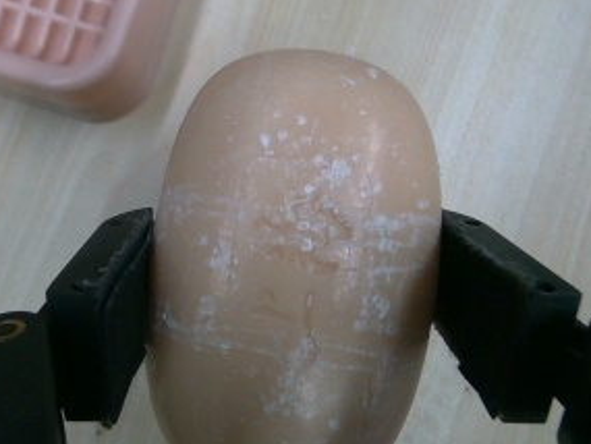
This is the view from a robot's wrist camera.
> At what distance from the camera does the spot at pixel <419, 167> appear (mm)? A rough figure will do.
around 83mm
> At what distance from the camera does the spot at pixel <129, 106> appear (mm)? A rough figure will do.
around 153mm
> At what distance from the camera does the spot at pixel <536, 44> appear (mm)? A rough figure will do.
around 174mm
> At what distance from the camera does the spot at pixel <405, 13> appear (mm)? A rough figure will do.
around 169mm
